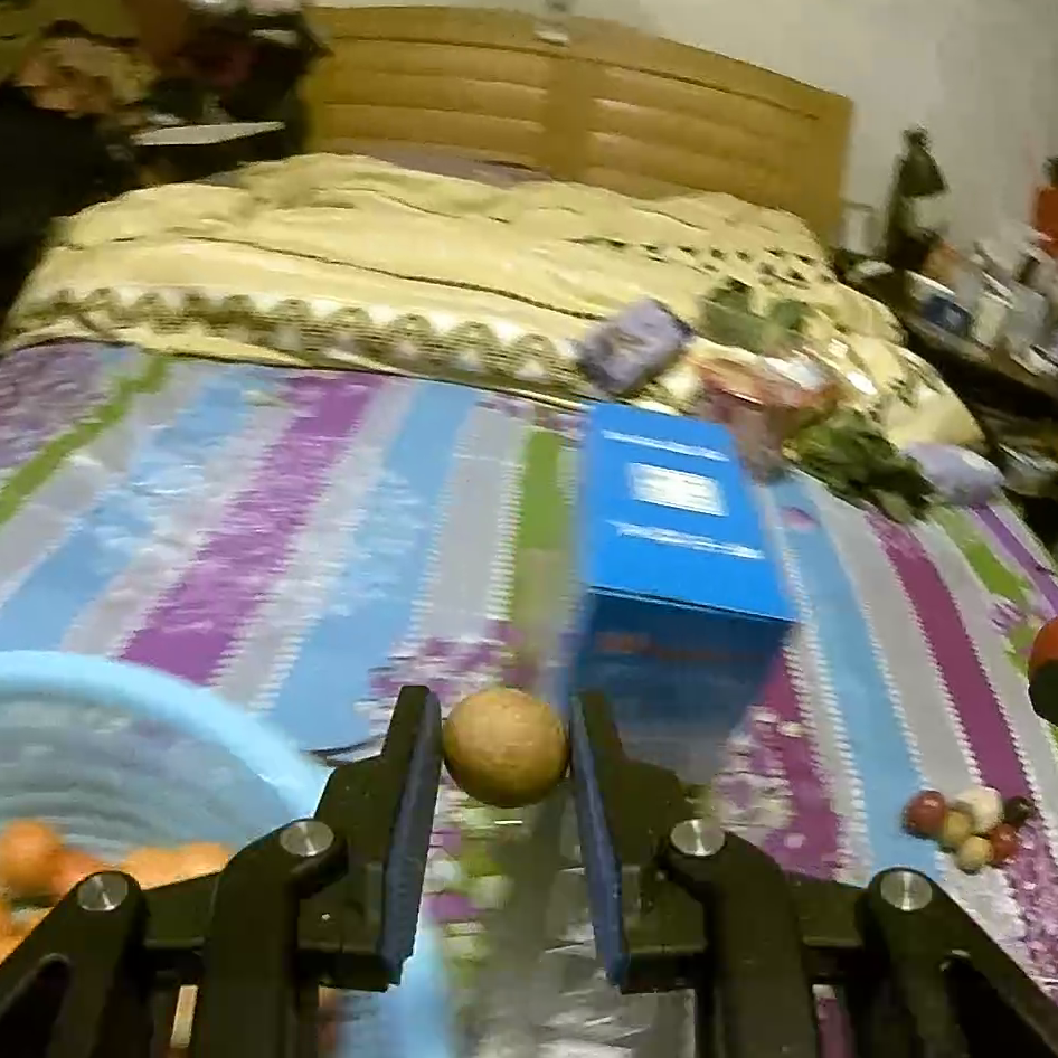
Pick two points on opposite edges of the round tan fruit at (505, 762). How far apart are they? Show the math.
Actual size ≈ 2.2 cm
Opposite edges: (505, 685), (505, 808)
Apparent size = 808 − 685 = 123 px
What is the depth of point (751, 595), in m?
0.25
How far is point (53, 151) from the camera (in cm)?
94.4
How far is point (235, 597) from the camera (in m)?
0.47
